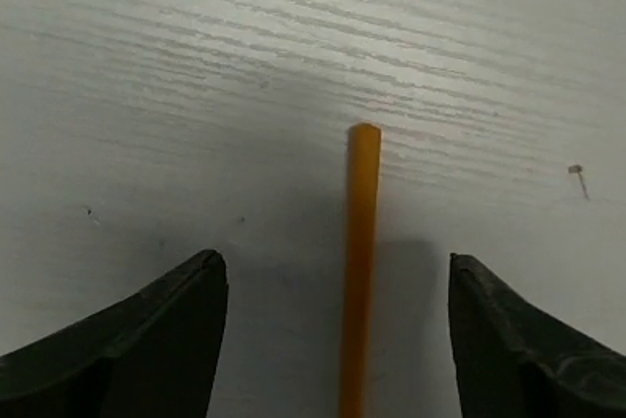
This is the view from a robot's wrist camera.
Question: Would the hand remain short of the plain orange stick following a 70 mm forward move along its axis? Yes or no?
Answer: no

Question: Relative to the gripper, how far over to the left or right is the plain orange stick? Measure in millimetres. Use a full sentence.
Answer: To be in line with the plain orange stick, the fingertips should slide 7 mm to the right.

